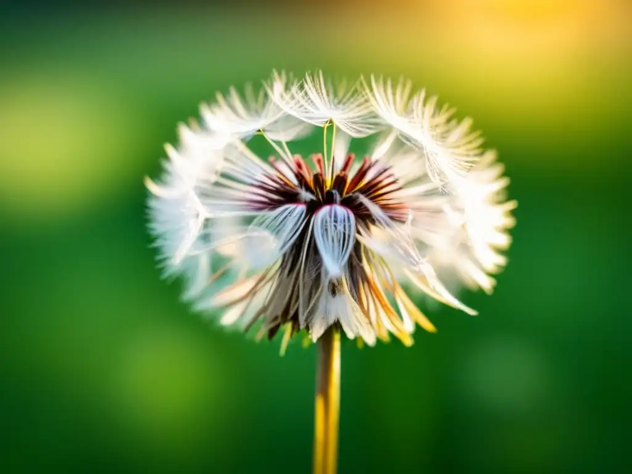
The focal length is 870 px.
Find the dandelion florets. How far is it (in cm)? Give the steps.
Position in the image: (329, 208)
Endpoints: (150, 210), (514, 205)
Size in the image = √((514 - 150)² + (210 - 205)²) = 364 px
Actual size ≈ 4.5 cm
Distance from the camera = focal length · actual size / size in the image = 870 · 4.5 / 364 = 10.8 cm
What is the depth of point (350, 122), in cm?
10.7
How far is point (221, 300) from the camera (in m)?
0.11
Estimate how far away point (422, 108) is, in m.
0.11
